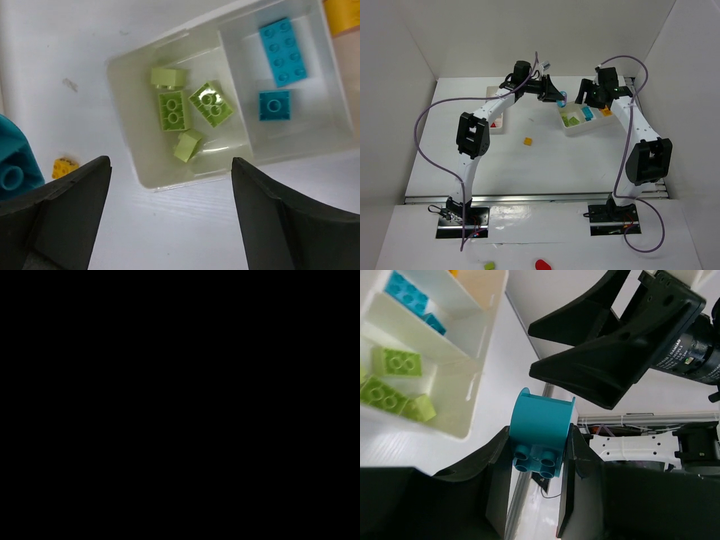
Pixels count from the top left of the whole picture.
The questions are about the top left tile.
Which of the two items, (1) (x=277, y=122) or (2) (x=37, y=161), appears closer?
(1) (x=277, y=122)

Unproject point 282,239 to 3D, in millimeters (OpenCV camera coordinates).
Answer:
(30, 31, 77)

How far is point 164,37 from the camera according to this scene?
23.5 centimetres

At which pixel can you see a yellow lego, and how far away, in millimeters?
(62,167), 396 millimeters

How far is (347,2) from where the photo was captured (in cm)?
22.2

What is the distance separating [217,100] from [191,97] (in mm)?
31

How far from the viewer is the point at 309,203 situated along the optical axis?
82 millimetres

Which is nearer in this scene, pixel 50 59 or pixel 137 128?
pixel 137 128

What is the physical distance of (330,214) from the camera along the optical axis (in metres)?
0.07

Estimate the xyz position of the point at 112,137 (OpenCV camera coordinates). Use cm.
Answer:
(-9.8, 0.3, 37.8)

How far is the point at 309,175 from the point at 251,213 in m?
0.23

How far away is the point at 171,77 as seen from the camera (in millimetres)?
302

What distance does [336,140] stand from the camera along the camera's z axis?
0.24 metres

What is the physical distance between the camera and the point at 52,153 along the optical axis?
422 mm

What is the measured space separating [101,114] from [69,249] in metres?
0.30

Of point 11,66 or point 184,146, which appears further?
point 11,66

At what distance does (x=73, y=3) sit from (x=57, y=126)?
0.607ft

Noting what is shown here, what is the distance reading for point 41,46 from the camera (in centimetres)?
39.1
